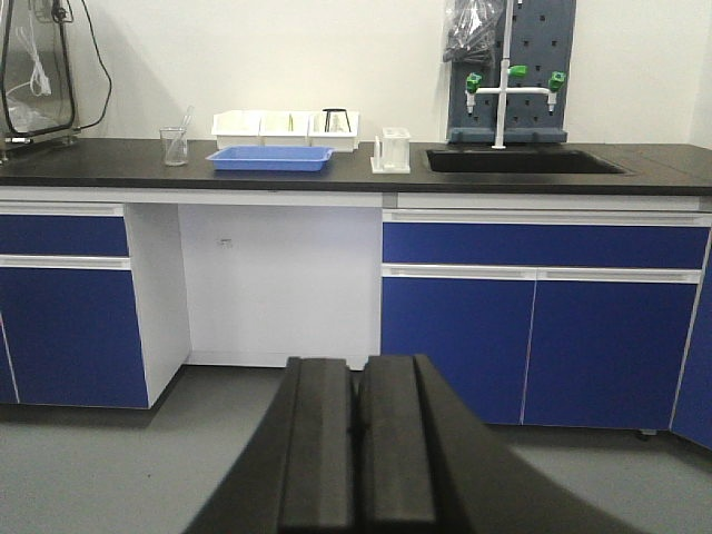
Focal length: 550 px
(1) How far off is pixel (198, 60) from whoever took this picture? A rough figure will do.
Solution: 200 centimetres
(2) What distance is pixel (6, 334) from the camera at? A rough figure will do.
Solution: 155 centimetres
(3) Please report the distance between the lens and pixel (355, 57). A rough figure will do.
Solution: 196 centimetres
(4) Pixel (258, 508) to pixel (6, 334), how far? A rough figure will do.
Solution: 179 centimetres
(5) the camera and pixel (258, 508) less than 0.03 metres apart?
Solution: no
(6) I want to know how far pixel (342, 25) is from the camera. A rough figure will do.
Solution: 193 centimetres
